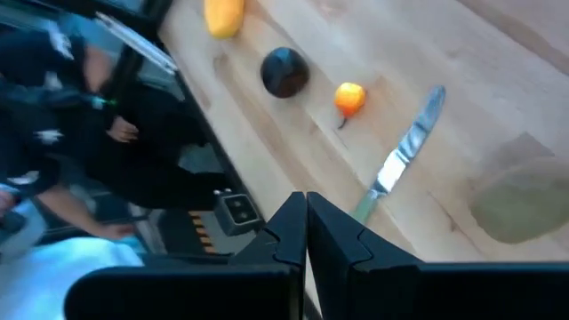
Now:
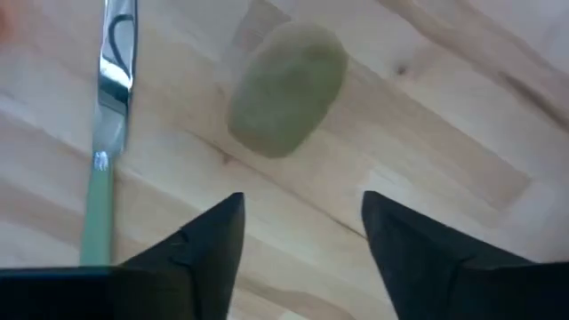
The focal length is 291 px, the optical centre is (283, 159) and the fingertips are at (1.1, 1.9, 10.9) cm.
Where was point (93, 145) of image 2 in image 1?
[372, 184]
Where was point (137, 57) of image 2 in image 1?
[422, 148]
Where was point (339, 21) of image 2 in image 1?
out of view
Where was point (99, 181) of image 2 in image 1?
[365, 205]
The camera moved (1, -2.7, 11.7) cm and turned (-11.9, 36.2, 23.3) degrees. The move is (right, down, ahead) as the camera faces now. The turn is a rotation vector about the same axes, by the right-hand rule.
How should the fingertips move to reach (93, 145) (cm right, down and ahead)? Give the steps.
In image 1: (372, 184)
Lens distortion: small
Without the rotation = (372, 184) rotated by (11.9, -36.2, -23.3) degrees = (176, 124)
Parallax in x = 176 - 93 = 83 px
Pixels from centre = 176 - 283 = -107 px
Depth = (focal length * move right - pixels from centre * move ahead) / parallax = (291 * 1 - (-107) * 11.7) / 83 = (291 - (-1251.9)) / 83 = 1542.9 / 83 = 18.6 cm
Right of the camera ≈ -12.3 cm
Down from the camera ≈ -0.9 cm
From the fingertips = (right, down, depth) - fingertips = (-12.3, -0.9, 18.6) - (1.1, 1.9, 10.9) = (-13.4, -2.8, 7.7) cm
Between the fingers? no
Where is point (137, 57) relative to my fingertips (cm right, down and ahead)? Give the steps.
In image 1: (422, 148)
Lens distortion: small
Without the rotation = (422, 148) rotated by (11.9, -36.2, -23.3) degrees = (206, 73)
Parallax in x = 206 - 137 = 69 px
Pixels from centre = 206 - 283 = -77 px
Depth = (focal length * move right - pixels from centre * move ahead) / parallax = (291 * 1 - (-77) * 11.7) / 69 = (291 - (-900.9)) / 69 = 1191.9 / 69 = 17.3 cm
Right of the camera = (x - centre x) * depth / focal length = (137 - 283) * 17.3 / 291 = -8.7 cm
Down from the camera = (y - centre y) * depth / focal length = (57 - 159) * 17.3 / 291 = -6.1 cm
From the fingertips = (right, down, depth) - fingertips = (-8.7, -6.1, 17.3) - (1.1, 1.9, 10.9) = (-9.8, -8.0, 6.4) cm
Between the fingers? no
